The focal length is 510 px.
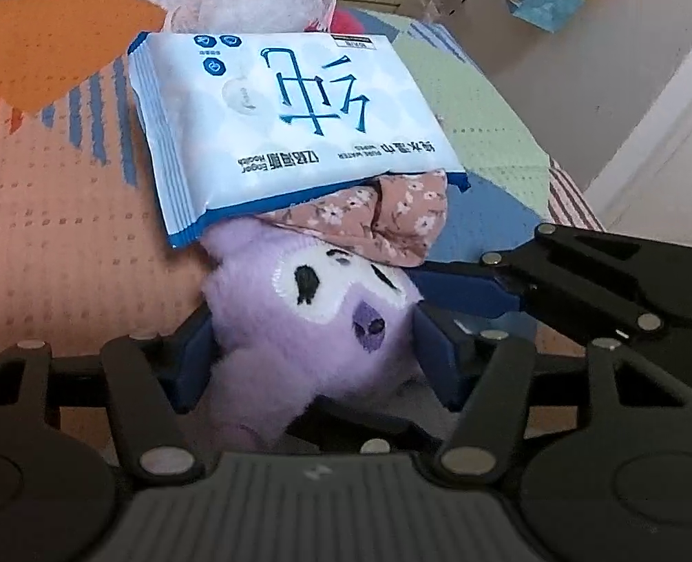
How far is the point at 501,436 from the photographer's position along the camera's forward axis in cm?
7.0

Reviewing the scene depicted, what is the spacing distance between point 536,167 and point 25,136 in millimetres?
278

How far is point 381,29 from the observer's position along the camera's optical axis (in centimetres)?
33.1

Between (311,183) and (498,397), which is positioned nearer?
(498,397)

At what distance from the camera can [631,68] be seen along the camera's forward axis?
0.665 m

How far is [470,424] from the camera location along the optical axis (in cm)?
7.4

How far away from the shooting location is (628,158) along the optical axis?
744mm

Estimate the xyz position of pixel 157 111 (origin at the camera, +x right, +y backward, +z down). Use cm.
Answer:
(-6.4, -16.0, -5.6)

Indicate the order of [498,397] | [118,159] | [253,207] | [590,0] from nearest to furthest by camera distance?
[498,397] < [253,207] < [118,159] < [590,0]

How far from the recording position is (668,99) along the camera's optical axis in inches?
25.18

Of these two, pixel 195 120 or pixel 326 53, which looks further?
pixel 326 53

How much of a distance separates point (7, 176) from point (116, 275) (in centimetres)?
6.7

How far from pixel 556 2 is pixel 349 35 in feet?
2.321

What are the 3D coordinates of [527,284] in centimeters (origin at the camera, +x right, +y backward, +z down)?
(6.1, -16.7, 0.3)

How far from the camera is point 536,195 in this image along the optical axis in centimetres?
27.4

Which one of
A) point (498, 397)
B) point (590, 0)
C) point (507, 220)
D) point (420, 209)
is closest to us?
point (498, 397)

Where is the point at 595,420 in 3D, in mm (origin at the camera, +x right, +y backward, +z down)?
(38, -71, 23)

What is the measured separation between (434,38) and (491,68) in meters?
0.724

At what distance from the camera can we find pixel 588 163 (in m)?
0.791

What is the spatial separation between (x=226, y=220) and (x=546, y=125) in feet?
2.847

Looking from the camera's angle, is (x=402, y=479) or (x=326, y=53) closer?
(x=402, y=479)

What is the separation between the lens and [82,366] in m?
0.088

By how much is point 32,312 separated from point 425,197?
14.0 centimetres
